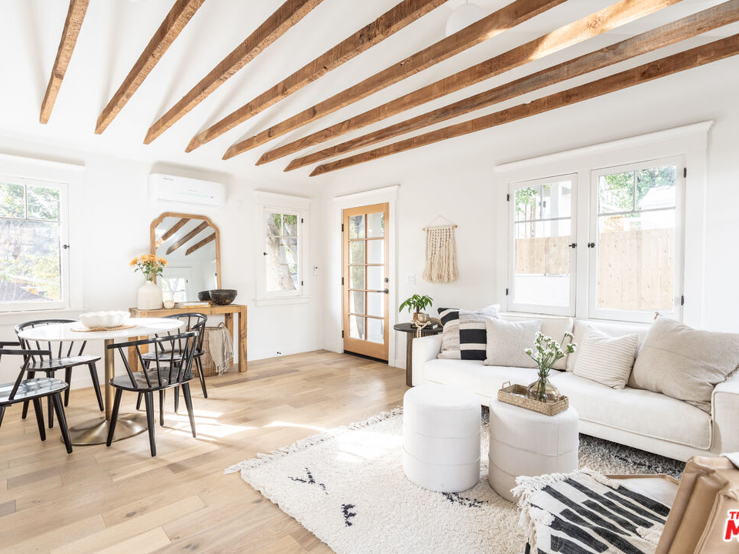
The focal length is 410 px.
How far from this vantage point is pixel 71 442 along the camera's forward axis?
8.98ft

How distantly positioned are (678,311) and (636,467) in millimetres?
1225

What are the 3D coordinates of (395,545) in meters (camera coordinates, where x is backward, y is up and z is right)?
(-1.72, -1.14, 0.11)

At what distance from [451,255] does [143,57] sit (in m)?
3.11

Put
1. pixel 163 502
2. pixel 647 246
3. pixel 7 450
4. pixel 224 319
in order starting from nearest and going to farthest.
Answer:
1. pixel 163 502
2. pixel 7 450
3. pixel 647 246
4. pixel 224 319

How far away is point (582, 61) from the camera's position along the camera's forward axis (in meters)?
2.58

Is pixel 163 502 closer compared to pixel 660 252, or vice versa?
pixel 163 502

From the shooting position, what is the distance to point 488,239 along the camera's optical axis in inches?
159

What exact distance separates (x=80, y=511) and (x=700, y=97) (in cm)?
453

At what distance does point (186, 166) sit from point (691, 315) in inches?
199

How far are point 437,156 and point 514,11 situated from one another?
2.51 metres

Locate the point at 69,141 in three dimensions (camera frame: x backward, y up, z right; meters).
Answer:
(-3.89, 1.30, -2.87)

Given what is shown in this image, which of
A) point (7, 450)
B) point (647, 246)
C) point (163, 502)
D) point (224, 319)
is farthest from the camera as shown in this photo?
point (224, 319)

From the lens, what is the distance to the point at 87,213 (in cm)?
410

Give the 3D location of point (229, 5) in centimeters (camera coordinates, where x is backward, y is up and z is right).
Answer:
(-262, 175, -91)

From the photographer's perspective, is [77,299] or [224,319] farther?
[224,319]

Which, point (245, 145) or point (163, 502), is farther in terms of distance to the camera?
point (245, 145)

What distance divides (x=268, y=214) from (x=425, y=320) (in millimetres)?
2655

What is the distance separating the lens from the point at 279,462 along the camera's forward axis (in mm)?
2468

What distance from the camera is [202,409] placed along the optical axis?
11.2ft

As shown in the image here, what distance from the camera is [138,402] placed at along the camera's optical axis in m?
3.21

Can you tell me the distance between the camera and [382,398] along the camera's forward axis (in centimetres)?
369

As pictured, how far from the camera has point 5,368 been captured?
3.69m
